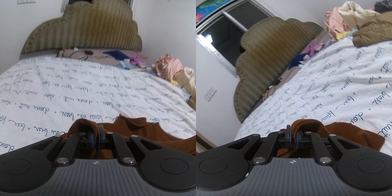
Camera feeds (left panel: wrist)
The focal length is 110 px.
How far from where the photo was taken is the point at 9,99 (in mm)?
271

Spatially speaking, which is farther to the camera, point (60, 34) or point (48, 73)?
point (60, 34)

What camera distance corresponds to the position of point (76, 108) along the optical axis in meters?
0.33

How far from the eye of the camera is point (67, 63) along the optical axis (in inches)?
22.00

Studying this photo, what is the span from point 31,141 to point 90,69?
0.43 m

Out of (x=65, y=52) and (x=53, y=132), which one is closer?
(x=53, y=132)

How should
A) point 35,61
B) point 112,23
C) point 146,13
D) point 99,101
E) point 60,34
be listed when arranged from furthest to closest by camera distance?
point 146,13, point 112,23, point 60,34, point 35,61, point 99,101

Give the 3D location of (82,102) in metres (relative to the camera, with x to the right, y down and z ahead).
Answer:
(-0.048, 0.014, 0.361)

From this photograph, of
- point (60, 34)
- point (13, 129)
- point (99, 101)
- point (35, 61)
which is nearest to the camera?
point (13, 129)

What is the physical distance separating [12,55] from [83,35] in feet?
2.54

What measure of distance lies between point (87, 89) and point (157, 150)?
1.213 ft

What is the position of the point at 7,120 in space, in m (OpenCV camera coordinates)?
(-0.232, 0.057, 0.216)

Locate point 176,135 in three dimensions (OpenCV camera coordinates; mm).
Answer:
(288, 134, 322)

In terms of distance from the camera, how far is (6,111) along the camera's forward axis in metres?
0.23

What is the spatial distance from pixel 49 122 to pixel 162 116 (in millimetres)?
406

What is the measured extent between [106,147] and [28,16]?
1130 mm

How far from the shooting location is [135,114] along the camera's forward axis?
1.230 ft

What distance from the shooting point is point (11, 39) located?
0.67 m

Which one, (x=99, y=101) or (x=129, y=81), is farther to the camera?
(x=129, y=81)

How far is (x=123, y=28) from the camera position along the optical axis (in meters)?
1.44

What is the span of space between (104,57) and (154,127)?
0.88 metres

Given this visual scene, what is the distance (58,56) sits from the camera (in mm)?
1006

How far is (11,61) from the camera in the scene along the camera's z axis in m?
0.78
